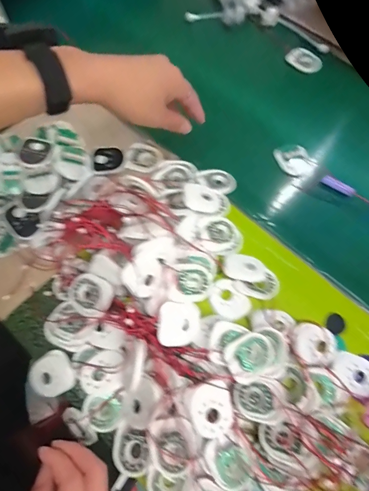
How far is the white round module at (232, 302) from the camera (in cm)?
42.4
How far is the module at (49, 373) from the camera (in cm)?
38.5
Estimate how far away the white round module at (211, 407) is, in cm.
35.2
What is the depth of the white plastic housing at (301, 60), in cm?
62.2
